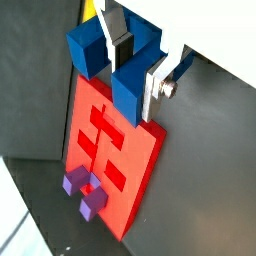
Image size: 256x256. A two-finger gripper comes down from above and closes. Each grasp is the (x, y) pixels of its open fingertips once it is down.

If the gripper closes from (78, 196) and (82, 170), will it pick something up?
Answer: Yes

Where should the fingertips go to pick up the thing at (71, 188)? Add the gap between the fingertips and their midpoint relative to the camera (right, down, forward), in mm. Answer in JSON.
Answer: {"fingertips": [[68, 168], [86, 191]], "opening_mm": 75, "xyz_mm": [-126, 99, 409]}

